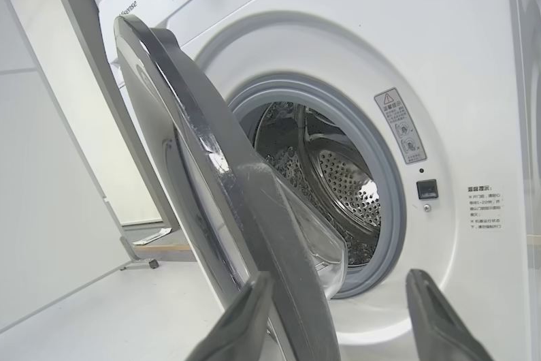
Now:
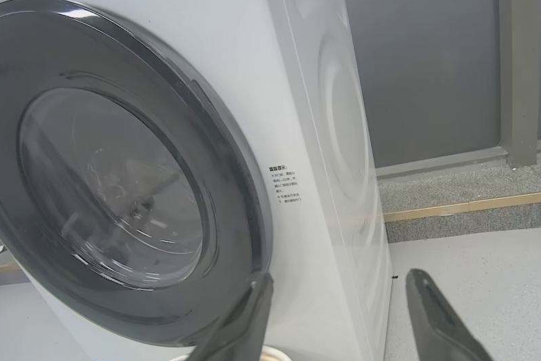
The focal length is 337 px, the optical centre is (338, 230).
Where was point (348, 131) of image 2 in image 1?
[540, 141]
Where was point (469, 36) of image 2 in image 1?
out of view
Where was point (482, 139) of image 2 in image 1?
out of view
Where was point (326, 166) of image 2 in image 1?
[531, 187]
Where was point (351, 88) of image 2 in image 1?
out of view
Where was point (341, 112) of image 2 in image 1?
[538, 120]
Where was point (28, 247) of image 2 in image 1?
[207, 242]
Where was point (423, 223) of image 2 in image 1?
out of view
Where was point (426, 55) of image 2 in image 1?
out of view
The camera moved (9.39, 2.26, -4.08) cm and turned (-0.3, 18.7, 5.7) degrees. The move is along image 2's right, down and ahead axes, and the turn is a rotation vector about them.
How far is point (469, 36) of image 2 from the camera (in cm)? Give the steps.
Same point in image 1: out of view, so can't triangulate
Depth ≈ 111.6 cm
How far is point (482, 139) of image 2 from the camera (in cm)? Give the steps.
Same point in image 1: out of view, so can't triangulate
Depth ≈ 127.0 cm
